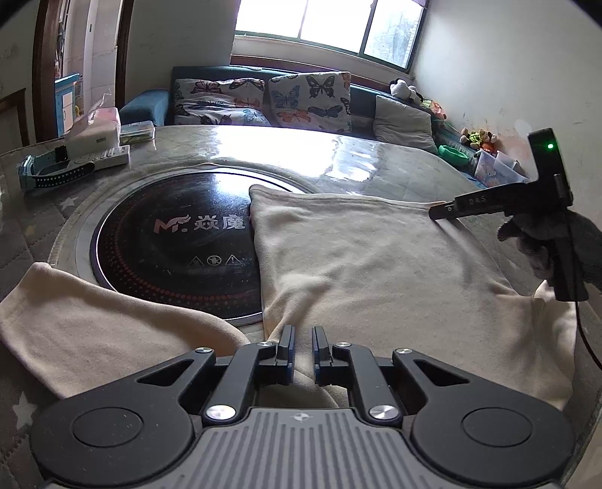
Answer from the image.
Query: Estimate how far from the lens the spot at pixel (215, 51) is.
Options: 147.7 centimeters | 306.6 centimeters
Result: 147.7 centimeters
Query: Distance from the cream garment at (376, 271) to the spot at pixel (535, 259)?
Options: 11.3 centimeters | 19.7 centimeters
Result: 19.7 centimeters
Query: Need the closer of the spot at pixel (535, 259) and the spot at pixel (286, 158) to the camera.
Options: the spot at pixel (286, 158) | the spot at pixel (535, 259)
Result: the spot at pixel (535, 259)
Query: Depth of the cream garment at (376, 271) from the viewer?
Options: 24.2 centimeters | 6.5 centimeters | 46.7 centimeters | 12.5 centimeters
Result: 24.2 centimeters
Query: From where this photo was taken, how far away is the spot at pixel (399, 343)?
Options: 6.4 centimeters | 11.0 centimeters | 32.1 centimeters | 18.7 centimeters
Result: 18.7 centimeters
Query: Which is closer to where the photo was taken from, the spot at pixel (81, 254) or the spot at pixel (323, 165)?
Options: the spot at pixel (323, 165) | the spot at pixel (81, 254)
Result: the spot at pixel (81, 254)
